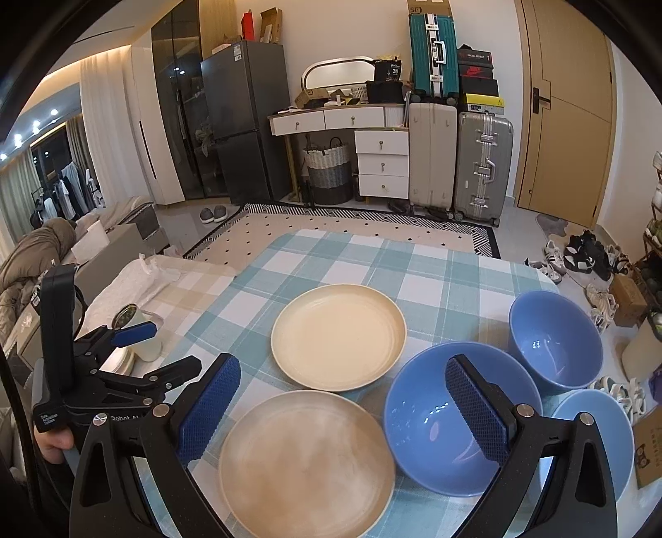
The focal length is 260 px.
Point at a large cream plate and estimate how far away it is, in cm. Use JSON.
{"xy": [339, 337], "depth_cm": 42.5}
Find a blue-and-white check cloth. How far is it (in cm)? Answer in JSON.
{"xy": [449, 296], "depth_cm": 47.9}
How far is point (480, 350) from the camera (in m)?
0.28
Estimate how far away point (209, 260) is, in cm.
164.3
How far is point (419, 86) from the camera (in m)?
1.25
